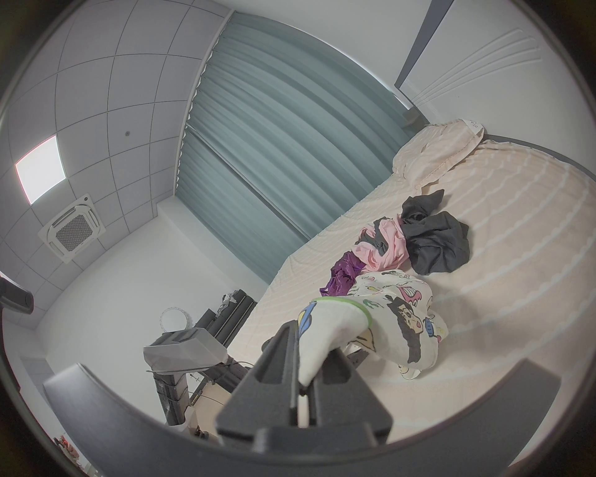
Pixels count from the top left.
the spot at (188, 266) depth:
2.73 m
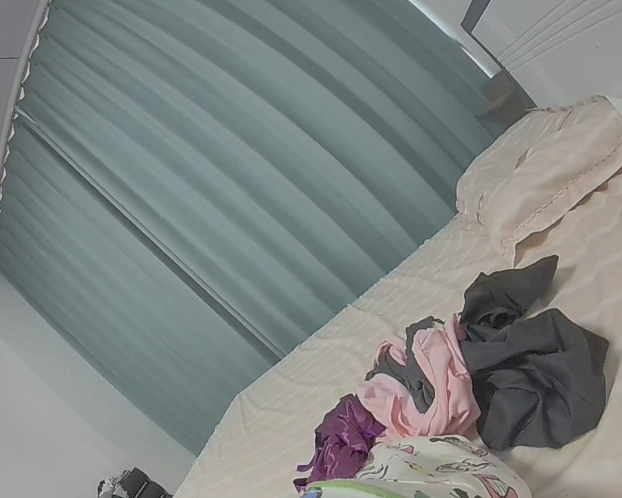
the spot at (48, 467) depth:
1.96 m
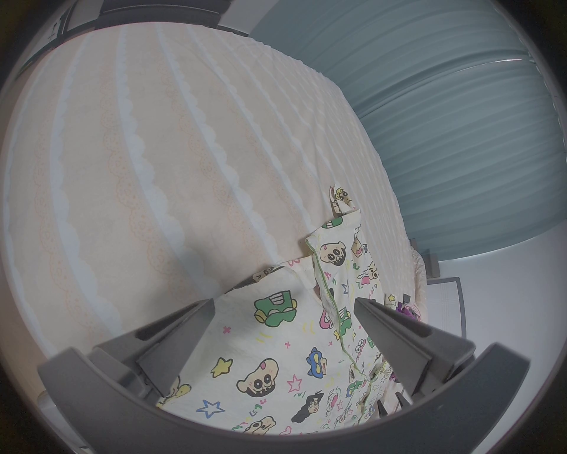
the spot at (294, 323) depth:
0.15 m
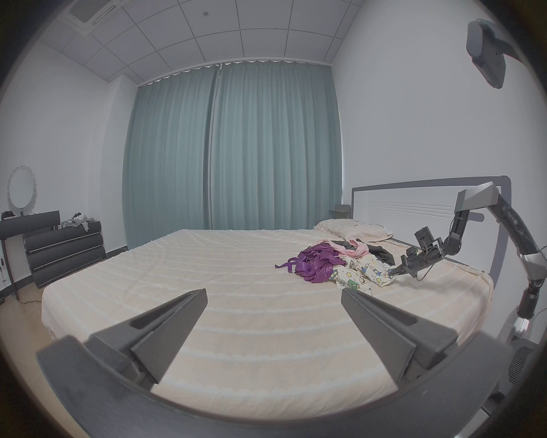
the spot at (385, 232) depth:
0.99 m
